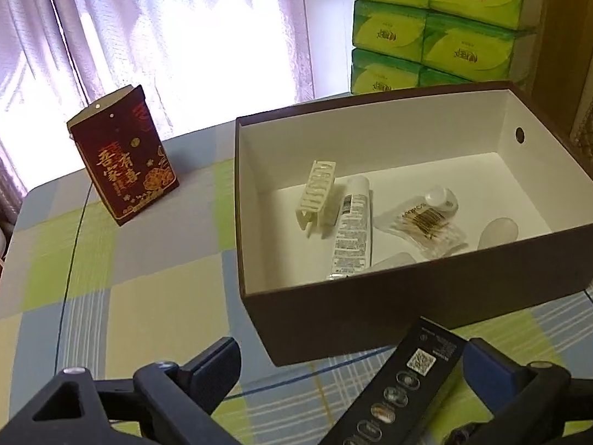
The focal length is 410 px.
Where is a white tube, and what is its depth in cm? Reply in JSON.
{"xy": [350, 256], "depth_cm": 42.9}
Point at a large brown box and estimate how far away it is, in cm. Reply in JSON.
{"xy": [475, 140], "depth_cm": 52.5}
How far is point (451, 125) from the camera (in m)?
0.50
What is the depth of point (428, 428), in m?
0.32
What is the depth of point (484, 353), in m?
0.11
